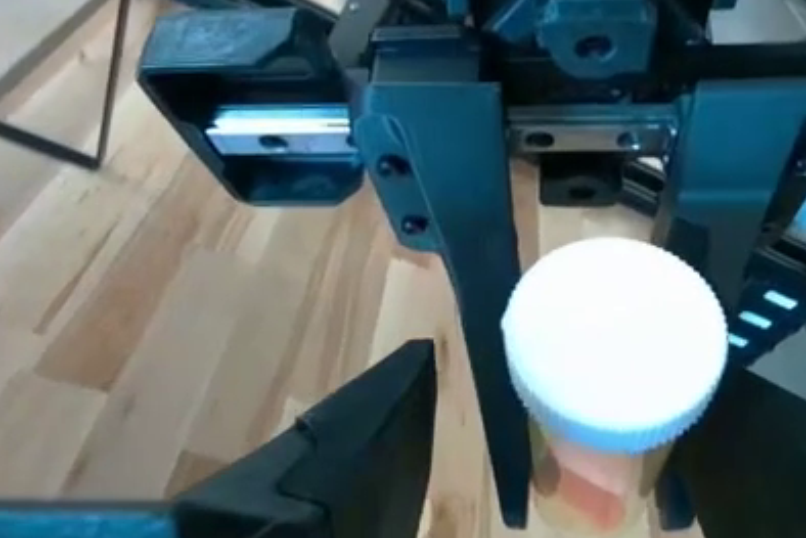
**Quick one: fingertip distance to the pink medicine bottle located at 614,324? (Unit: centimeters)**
3 cm

